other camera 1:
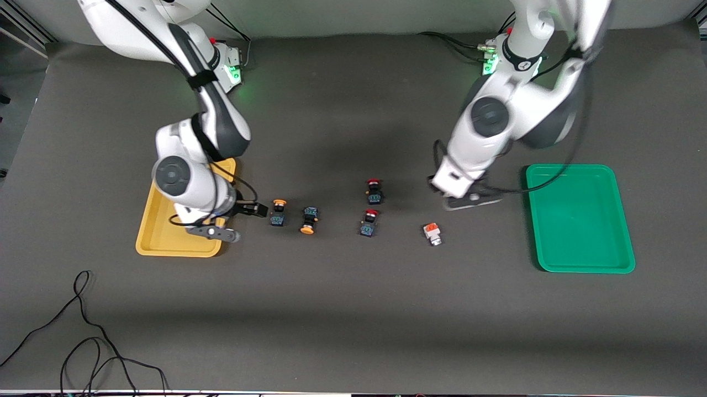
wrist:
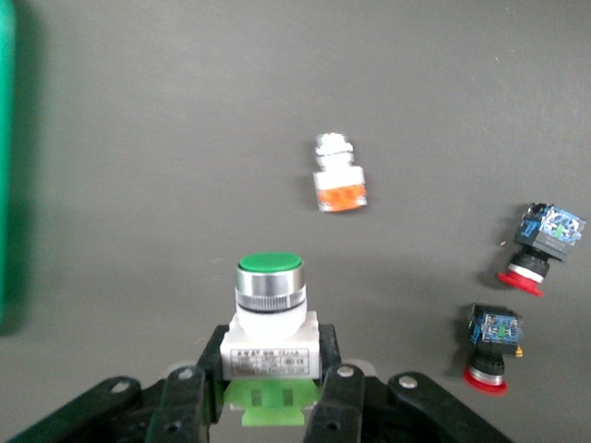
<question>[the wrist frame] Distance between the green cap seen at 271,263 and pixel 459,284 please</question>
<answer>263 mm</answer>
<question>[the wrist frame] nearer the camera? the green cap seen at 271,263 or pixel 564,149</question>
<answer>The green cap seen at 271,263</answer>
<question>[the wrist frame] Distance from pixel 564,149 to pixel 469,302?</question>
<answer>161 mm</answer>
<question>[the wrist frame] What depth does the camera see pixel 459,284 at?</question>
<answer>341 mm</answer>
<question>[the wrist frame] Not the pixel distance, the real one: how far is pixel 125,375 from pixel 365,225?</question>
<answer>290 mm</answer>
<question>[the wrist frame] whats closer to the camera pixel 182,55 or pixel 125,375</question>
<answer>Pixel 182,55</answer>
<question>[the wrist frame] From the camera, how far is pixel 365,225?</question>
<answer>333 mm</answer>
